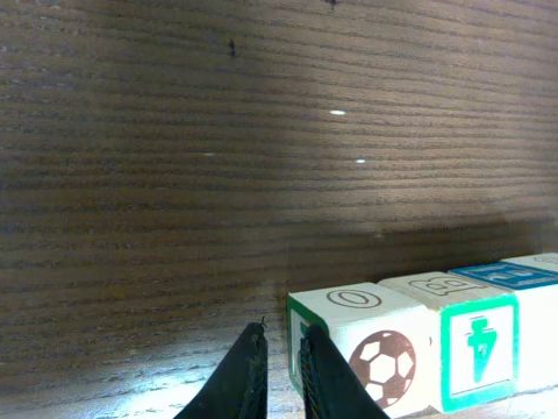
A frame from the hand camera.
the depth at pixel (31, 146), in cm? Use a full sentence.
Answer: The z-distance from the camera to pixel (31, 146) is 9 centimeters.
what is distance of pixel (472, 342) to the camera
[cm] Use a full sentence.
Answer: From where the picture was taken, pixel (472, 342) is about 10 centimeters away.
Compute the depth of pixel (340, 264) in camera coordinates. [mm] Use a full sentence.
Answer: Pixel (340, 264) is at a depth of 126 millimeters.
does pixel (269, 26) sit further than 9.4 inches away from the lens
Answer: no
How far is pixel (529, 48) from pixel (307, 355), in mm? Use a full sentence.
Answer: The 3D distance between pixel (529, 48) and pixel (307, 355) comes to 157 millimeters.
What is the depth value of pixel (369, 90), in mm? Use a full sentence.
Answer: Measured from the camera, pixel (369, 90) is 127 millimeters away.
